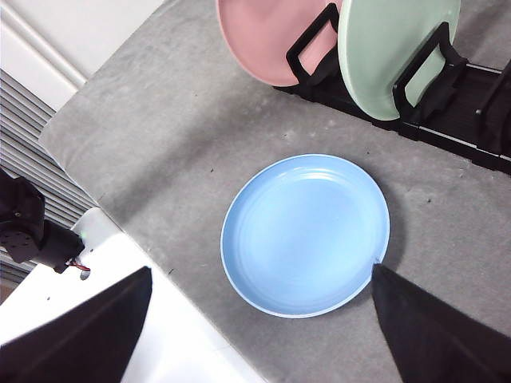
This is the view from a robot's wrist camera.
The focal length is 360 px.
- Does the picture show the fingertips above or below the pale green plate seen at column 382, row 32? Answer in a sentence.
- The fingertips appear below the pale green plate seen at column 382, row 32 in the picture.
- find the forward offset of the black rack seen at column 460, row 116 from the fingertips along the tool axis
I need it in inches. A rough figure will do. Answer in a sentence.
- Ignoring sideways offset, the black rack seen at column 460, row 116 is ahead of the fingertips along the tool axis by 13 in.
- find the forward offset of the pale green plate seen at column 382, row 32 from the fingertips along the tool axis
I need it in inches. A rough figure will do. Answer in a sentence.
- Ignoring sideways offset, the pale green plate seen at column 382, row 32 is ahead of the fingertips along the tool axis by 12 in.
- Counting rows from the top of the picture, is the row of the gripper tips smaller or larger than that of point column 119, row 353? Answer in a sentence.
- The row number is smaller for the gripper tips.
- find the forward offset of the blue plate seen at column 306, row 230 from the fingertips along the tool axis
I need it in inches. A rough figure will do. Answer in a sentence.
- Ignoring sideways offset, the blue plate seen at column 306, row 230 is ahead of the fingertips along the tool axis by 11 in.
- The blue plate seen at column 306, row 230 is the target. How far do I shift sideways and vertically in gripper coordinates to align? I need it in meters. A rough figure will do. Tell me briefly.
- Move the gripper 0.05 m right and 0.13 m down.
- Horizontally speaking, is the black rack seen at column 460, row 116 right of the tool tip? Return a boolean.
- True
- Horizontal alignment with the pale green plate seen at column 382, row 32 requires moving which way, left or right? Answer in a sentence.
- The pale green plate seen at column 382, row 32 is positioned to the gripper's right.
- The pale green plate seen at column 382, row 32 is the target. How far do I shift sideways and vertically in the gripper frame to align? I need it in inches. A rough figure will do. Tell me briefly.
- It's 5 in right and 4 in up.
